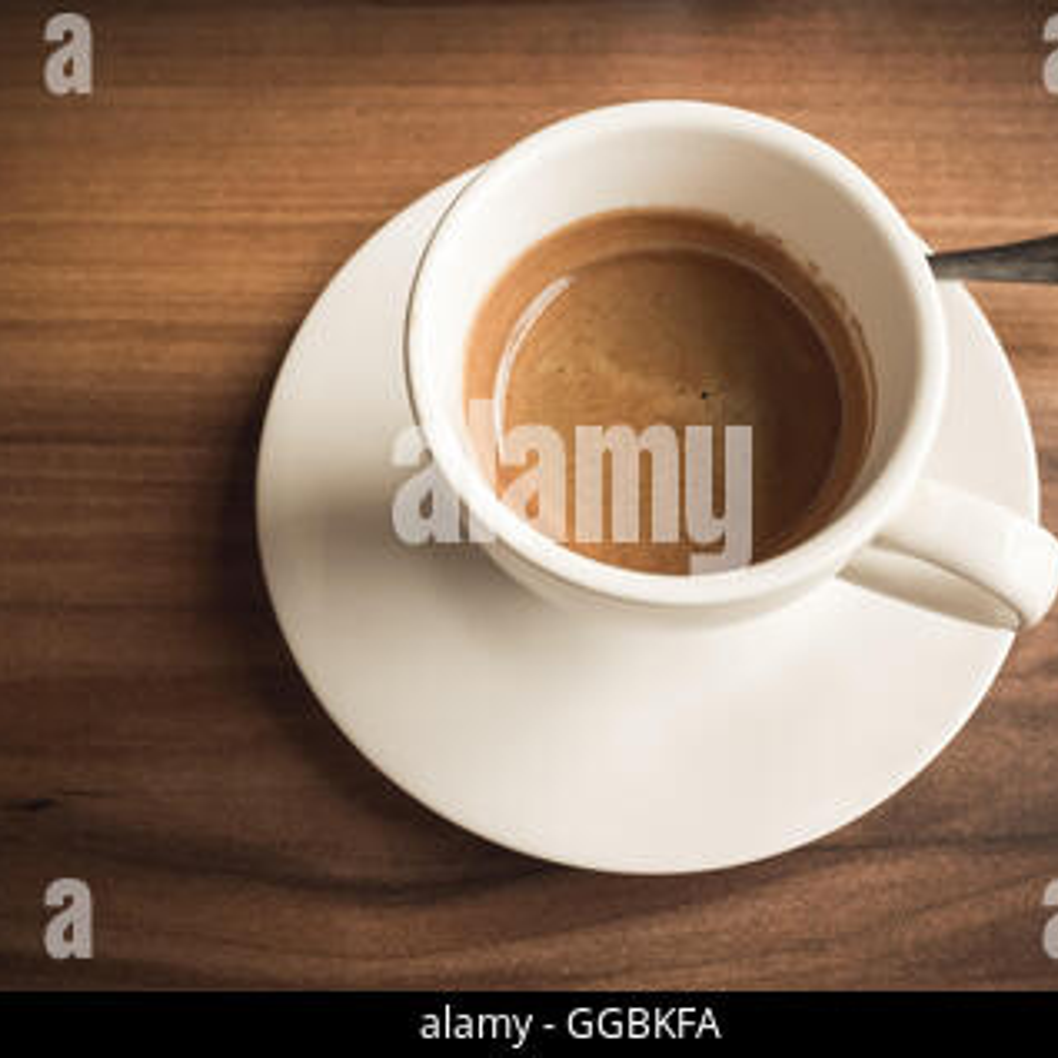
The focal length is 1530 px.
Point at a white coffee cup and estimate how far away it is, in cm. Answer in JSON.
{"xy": [813, 234], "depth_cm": 25.3}
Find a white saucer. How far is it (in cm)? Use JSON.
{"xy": [590, 683], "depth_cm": 27.2}
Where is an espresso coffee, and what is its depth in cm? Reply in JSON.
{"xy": [670, 377], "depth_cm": 27.7}
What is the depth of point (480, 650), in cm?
27.3
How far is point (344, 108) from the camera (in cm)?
31.9
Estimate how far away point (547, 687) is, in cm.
27.2
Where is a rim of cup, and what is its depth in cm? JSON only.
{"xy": [723, 580], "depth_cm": 22.4}
